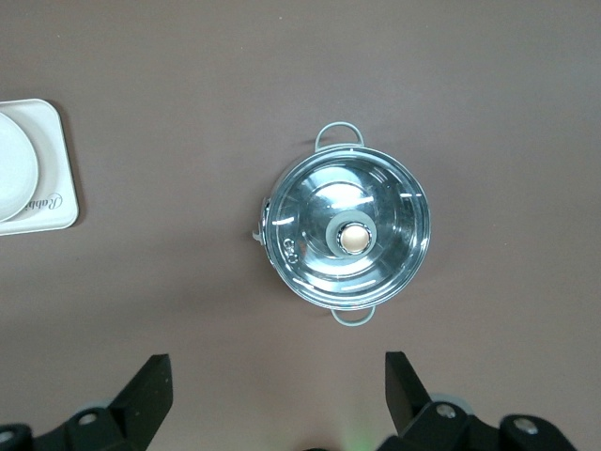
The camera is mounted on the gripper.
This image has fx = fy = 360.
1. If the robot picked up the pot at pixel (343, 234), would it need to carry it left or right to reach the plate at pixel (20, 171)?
left
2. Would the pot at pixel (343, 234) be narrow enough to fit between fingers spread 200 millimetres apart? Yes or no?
no
